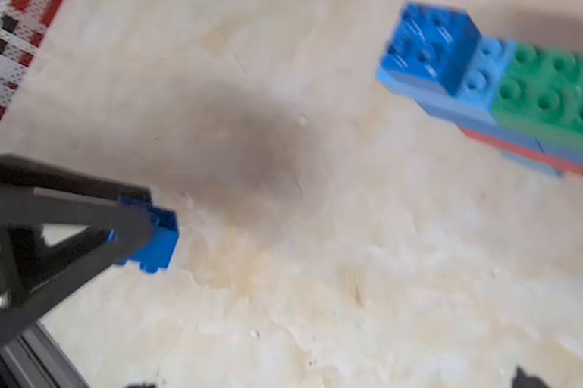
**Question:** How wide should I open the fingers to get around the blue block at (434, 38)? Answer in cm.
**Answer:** 3.6 centimetres

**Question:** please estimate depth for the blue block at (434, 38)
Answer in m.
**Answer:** 0.222 metres

